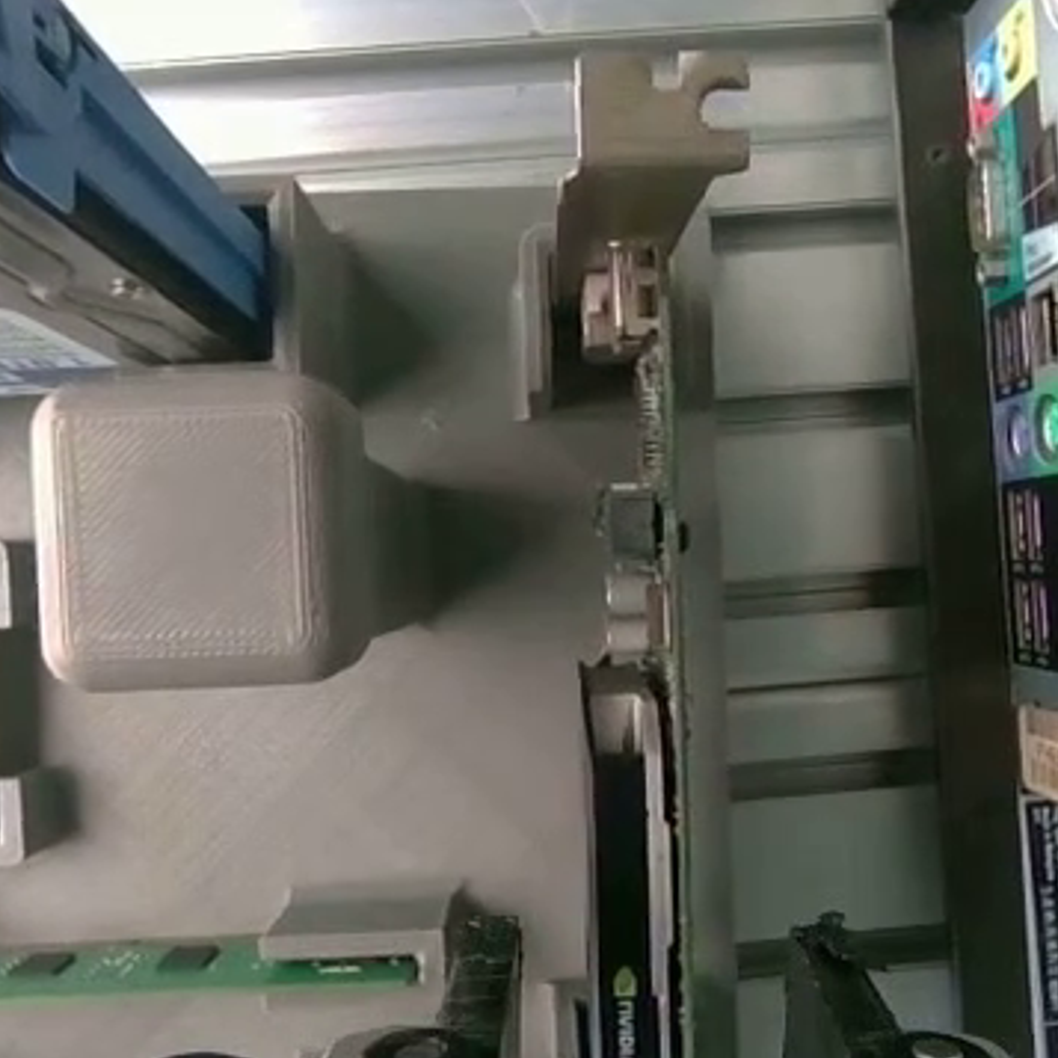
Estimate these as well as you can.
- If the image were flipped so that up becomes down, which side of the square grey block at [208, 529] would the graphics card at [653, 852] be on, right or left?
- Right.
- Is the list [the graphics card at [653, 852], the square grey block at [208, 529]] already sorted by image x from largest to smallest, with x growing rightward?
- Yes.
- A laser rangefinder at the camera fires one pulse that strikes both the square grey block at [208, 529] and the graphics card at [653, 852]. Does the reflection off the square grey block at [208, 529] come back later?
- No.
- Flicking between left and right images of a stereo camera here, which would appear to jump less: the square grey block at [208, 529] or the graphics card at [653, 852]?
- The graphics card.
